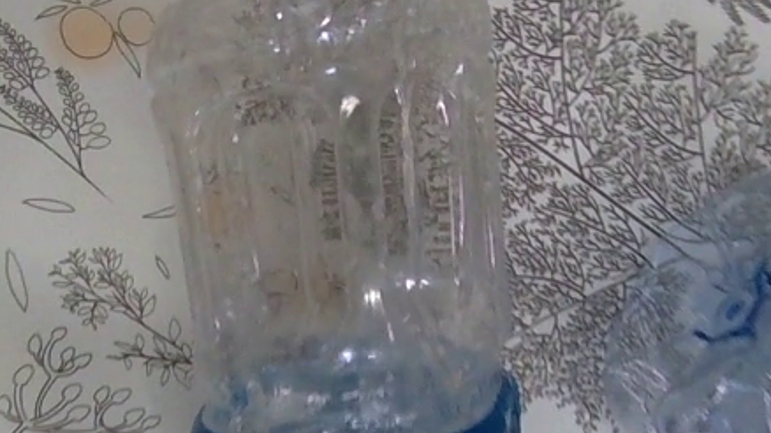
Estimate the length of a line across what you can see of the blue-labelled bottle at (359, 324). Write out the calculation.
Actual size ≈ 7.6 cm
Edge pixels: (196, 339), (510, 312)
Apparent size = √((510 − 196)² + (339 − 312)²) = 315 px
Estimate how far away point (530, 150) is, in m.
0.164
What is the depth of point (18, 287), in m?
0.154
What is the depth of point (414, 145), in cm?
15.5
